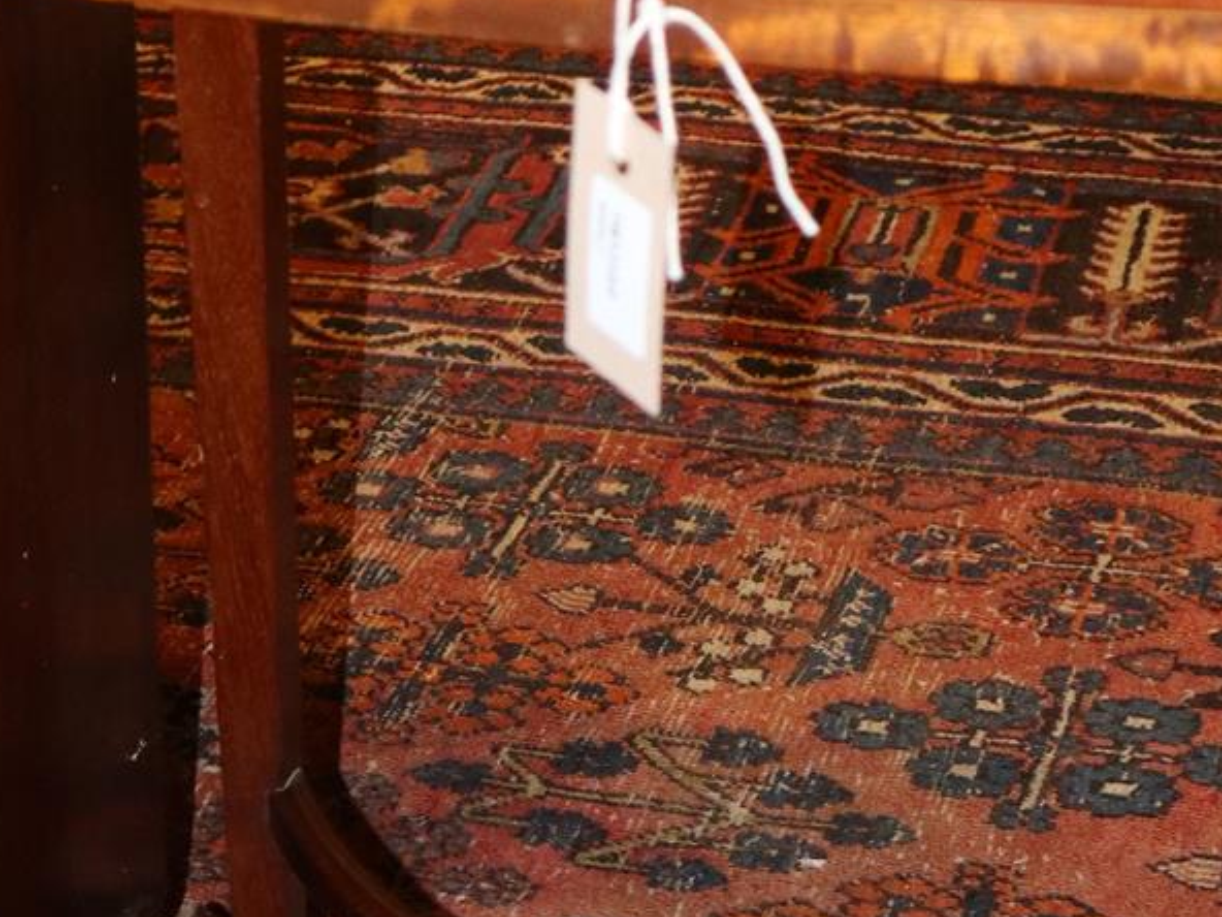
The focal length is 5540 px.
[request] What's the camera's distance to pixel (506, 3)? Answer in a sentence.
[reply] The estimated depth of pixel (506, 3) from the camera is 1.45 m.
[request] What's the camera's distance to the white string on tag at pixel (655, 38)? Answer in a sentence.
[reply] The estimated depth of the white string on tag at pixel (655, 38) from the camera is 1.43 m.
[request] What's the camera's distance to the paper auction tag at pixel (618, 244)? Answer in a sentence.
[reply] The estimated depth of the paper auction tag at pixel (618, 244) from the camera is 1.47 m.
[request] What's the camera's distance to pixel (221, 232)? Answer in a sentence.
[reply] The estimated depth of pixel (221, 232) from the camera is 1.95 m.
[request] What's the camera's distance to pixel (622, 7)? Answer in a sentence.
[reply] The estimated depth of pixel (622, 7) from the camera is 1.43 m.
